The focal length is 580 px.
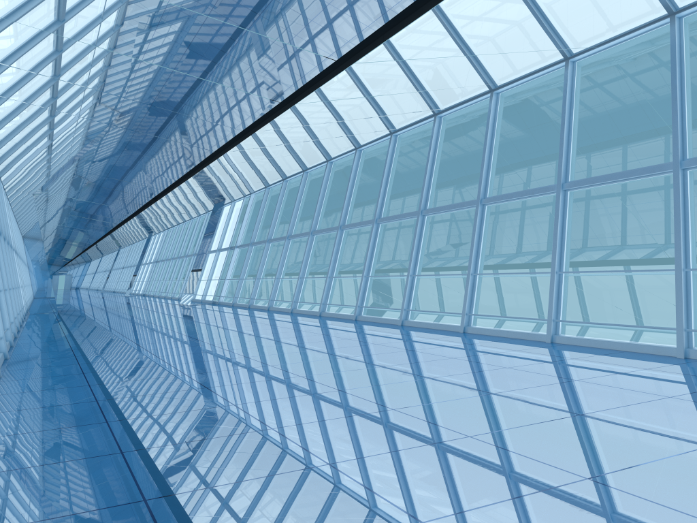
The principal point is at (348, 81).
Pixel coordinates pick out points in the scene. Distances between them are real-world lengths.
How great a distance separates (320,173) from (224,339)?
100 ft

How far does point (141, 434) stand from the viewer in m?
4.10

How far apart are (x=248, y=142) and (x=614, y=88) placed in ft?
175

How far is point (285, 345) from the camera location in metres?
8.93

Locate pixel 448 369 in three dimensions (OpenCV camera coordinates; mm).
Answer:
(1088, 3138, 6290)

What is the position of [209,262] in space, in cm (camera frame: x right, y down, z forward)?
(-580, 756, 2412)

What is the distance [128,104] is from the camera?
10.1 m

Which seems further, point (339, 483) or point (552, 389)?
point (552, 389)

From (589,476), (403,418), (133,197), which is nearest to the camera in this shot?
(589,476)

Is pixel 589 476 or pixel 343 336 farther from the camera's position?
pixel 343 336

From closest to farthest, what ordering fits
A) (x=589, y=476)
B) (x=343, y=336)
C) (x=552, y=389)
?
(x=589, y=476)
(x=552, y=389)
(x=343, y=336)

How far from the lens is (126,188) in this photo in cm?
1794

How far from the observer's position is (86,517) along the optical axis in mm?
2680

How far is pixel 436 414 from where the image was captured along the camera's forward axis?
172 inches

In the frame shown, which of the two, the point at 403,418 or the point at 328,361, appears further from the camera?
the point at 328,361

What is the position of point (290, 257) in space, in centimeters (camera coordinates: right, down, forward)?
(-358, 1090, 3587)

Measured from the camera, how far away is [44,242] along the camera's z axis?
46560mm

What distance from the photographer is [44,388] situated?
19.7ft

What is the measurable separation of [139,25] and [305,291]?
30225mm

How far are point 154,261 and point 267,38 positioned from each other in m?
38.5

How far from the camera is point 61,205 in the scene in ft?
77.7

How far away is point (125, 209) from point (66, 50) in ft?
51.5

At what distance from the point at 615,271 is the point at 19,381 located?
743cm
